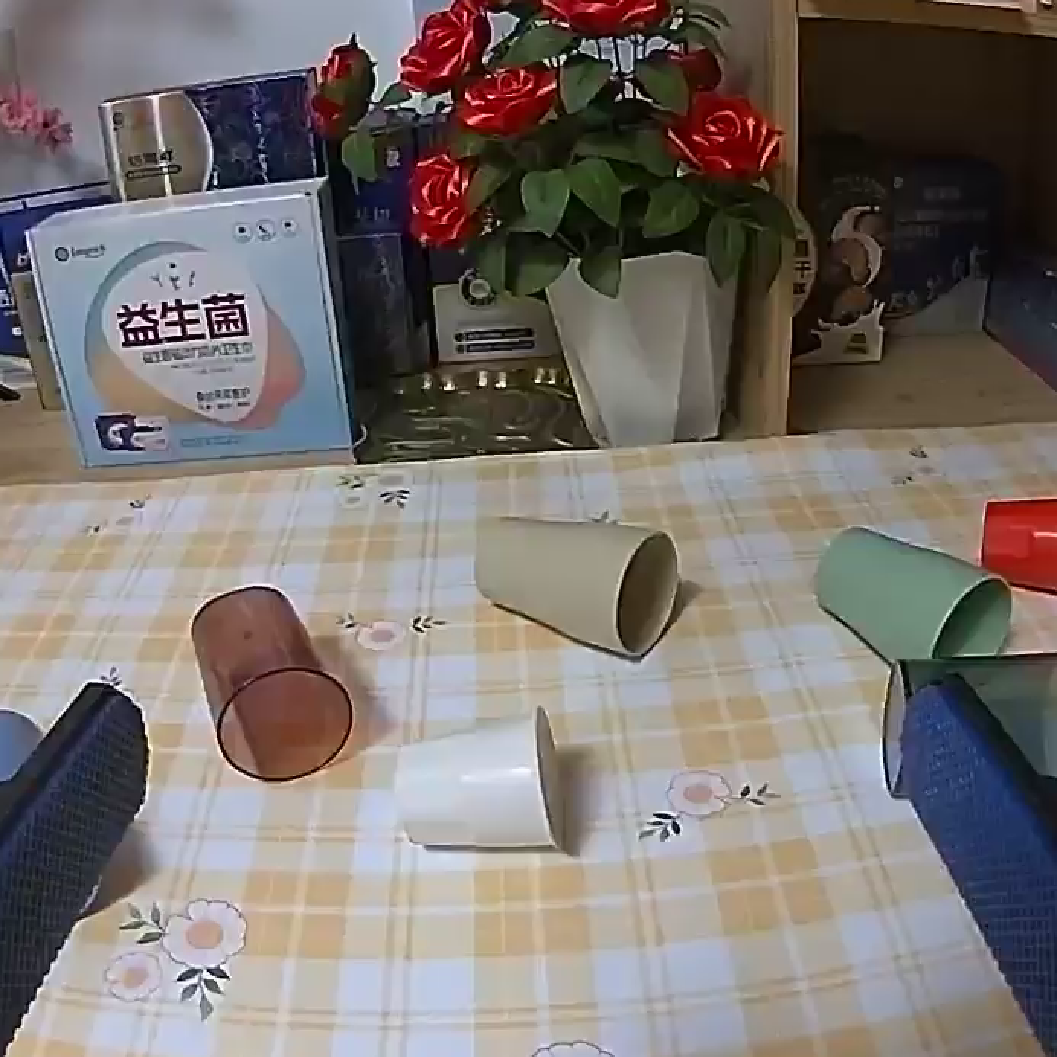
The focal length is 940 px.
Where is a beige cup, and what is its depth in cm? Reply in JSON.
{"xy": [580, 581], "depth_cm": 50.1}
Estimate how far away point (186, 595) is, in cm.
59.3
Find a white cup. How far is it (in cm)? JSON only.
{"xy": [481, 784], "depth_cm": 37.3}
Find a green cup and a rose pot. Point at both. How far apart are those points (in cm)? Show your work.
Green cup: at (915, 597), depth ≈ 45.5 cm
Rose pot: at (641, 334), depth ≈ 72.0 cm
Difference in the image plane ≈ 19.4 cm
Depth difference = 72.0 − 45.5 = 26.5 cm
Total distance = √(difference in the image plane² + depth difference²) = √(19.4² + 26.5²) = 32.8 cm
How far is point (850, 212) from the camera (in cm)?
87.8
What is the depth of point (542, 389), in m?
0.926
